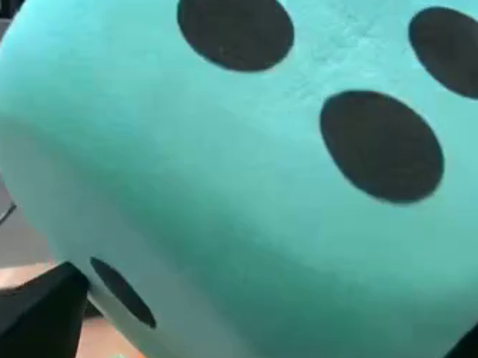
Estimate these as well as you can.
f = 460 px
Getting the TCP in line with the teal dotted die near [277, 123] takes 0.001m to the right and 0.044m up.
